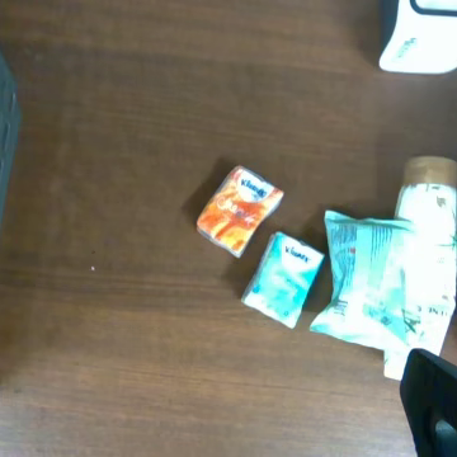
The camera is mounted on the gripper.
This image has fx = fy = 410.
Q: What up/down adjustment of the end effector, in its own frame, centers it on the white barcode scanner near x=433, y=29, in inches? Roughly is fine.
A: For the arm to point straight at the white barcode scanner near x=433, y=29, its up/down shift in gripper coordinates is 3 in up.
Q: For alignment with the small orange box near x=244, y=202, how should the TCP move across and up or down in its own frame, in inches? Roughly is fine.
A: The in-plane displacement from the gripper axis to the small orange box near x=244, y=202 amounts to 2 in right and 3 in down.
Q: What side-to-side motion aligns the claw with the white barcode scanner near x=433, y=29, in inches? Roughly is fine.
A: Something like 9 in right.
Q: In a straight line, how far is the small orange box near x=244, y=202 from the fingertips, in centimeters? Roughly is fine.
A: The fingertips are 31 cm from the small orange box near x=244, y=202.
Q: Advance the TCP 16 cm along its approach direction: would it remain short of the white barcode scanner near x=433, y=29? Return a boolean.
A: True
